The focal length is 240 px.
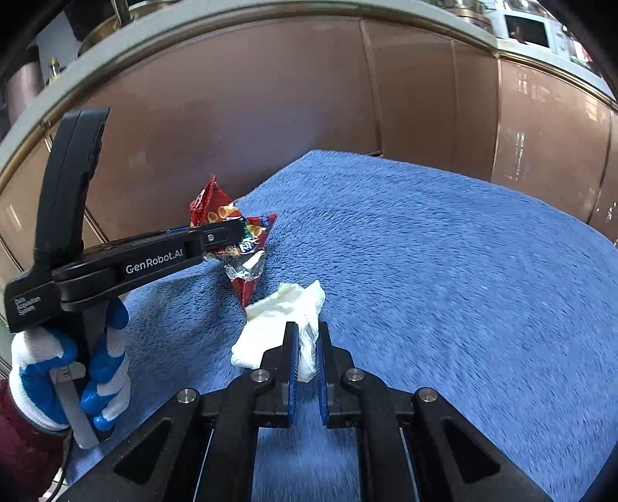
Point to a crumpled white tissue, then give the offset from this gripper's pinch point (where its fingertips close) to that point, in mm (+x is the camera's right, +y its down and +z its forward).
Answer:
(279, 313), offset (-17, -9, 14)

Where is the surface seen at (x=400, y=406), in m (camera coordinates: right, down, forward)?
(0.030, 0.043, 0.061)

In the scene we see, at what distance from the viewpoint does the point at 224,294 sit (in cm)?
19.0

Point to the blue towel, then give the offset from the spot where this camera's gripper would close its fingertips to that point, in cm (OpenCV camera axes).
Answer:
[444, 270], offset (10.5, -3.5, 3.0)

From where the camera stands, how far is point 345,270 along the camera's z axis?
0.18 metres

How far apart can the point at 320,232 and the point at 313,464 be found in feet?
0.61

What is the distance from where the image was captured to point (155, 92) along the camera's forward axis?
0.23m

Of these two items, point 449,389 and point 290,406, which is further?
point 449,389

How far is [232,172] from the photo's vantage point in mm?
371

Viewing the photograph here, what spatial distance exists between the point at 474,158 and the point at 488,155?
11.5 cm

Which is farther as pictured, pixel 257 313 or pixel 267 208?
pixel 267 208

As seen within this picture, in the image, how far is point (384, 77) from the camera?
13.58 inches

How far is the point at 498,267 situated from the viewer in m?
0.15

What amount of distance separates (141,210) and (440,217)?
17.28 inches

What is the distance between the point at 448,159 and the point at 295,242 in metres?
0.62

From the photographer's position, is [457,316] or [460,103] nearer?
[457,316]

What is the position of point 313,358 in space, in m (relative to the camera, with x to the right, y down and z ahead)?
(0.004, 0.046, 0.115)

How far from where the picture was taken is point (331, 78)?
0.32m

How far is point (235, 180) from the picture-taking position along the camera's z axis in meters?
0.38
